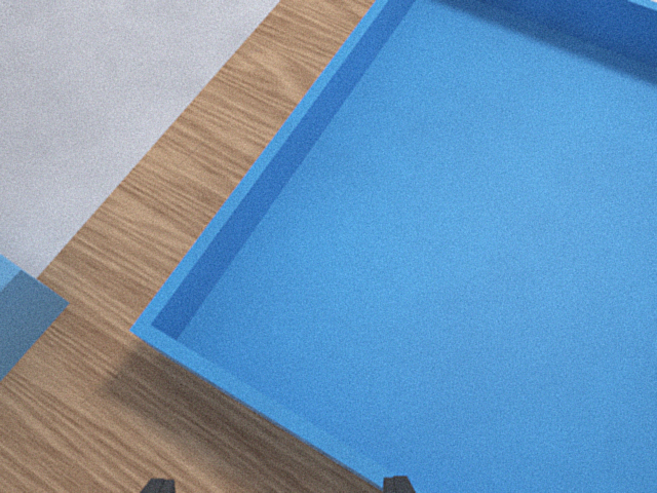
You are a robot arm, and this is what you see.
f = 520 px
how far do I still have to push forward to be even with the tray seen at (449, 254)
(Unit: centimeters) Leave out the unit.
9.5
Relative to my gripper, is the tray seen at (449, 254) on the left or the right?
right
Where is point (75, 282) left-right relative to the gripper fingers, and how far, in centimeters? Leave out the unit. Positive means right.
-8.8
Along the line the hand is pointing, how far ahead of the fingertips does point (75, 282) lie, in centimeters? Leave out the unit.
9.4
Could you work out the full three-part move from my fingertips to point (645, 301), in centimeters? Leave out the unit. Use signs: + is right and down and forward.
[+13.3, -1.6, +8.1]
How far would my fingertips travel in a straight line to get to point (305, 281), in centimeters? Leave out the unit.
9.2
